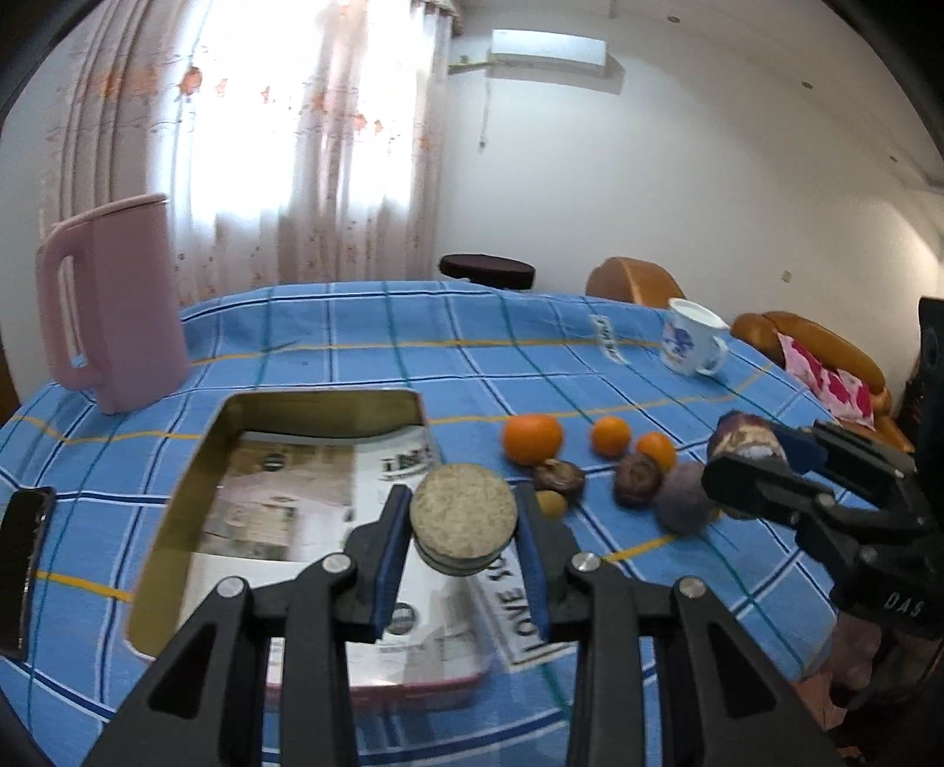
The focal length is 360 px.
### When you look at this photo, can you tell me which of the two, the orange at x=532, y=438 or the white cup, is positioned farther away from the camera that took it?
Looking at the orange at x=532, y=438 and the white cup, the one further back is the white cup.

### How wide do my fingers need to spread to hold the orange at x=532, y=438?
The span of the orange at x=532, y=438 from edge to edge is 46 mm.

